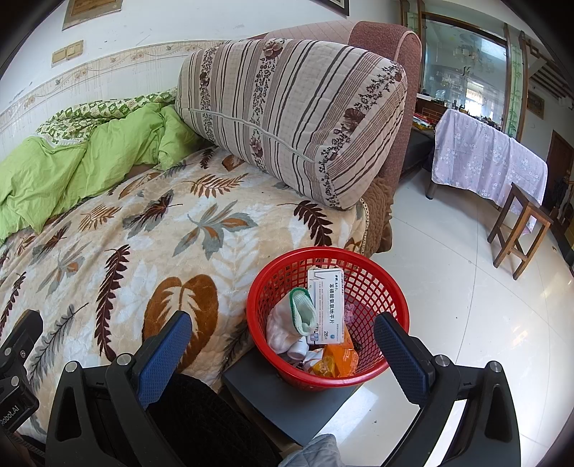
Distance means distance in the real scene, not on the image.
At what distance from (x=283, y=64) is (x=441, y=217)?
1.455 m

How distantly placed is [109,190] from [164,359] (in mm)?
760

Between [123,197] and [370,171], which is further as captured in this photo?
[123,197]

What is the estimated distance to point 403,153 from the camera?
626 millimetres

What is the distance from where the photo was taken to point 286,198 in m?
0.461

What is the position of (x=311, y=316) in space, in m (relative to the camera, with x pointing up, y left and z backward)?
(-0.085, -0.036, -0.263)

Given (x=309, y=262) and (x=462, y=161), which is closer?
(x=309, y=262)

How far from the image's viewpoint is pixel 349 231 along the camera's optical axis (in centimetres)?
43.8

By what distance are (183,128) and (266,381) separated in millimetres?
809

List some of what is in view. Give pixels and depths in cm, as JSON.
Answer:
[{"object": "bed", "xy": [118, 230], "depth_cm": 38.2}]

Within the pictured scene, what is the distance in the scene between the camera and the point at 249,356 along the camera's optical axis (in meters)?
0.359

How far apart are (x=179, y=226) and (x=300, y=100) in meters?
0.333

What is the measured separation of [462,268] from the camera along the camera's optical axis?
0.890m

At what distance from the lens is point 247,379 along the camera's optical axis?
1.090ft

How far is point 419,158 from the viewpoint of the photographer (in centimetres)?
154.0

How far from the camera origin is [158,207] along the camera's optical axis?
44.8 cm

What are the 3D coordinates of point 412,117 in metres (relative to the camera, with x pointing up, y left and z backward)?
(0.436, -0.432, -0.549)

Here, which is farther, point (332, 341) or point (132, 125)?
point (132, 125)
